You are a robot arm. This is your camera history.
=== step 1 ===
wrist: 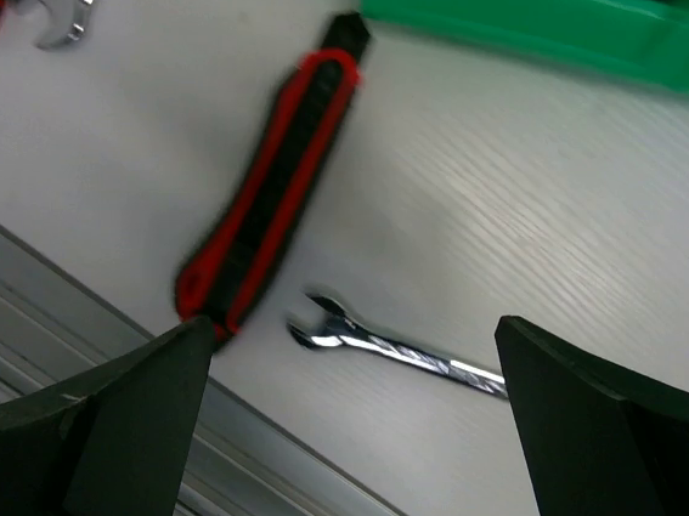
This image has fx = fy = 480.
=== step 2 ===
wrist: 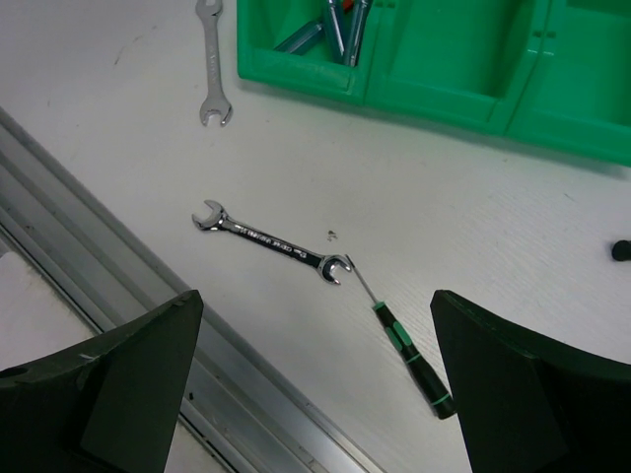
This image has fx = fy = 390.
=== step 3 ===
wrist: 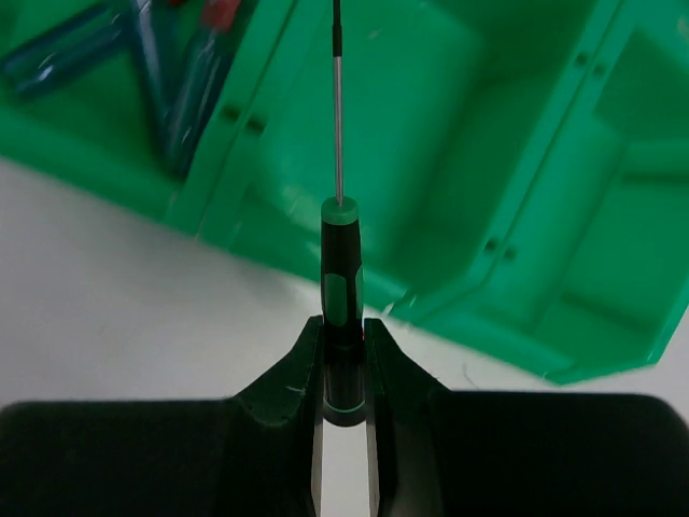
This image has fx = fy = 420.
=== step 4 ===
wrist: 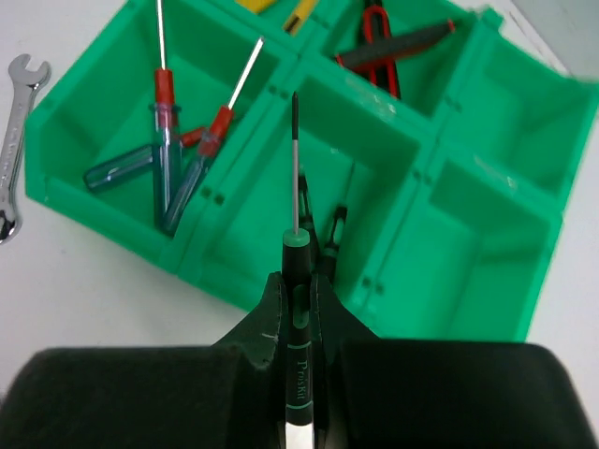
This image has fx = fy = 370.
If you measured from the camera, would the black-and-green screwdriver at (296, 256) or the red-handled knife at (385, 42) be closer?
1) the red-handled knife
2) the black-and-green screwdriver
2) the black-and-green screwdriver

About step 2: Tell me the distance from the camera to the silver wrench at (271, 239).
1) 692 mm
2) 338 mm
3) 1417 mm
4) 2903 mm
2) 338 mm

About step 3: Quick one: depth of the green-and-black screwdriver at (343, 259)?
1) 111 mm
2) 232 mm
1) 111 mm

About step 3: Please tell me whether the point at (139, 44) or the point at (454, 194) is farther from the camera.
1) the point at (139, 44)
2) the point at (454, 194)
2) the point at (454, 194)

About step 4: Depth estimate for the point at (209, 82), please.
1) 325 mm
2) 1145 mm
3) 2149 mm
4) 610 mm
1) 325 mm

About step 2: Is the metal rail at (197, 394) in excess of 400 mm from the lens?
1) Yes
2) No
2) No

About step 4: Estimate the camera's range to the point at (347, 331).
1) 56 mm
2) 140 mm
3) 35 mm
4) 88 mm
4) 88 mm

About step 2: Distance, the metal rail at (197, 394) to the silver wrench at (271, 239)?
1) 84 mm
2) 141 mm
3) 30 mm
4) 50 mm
2) 141 mm

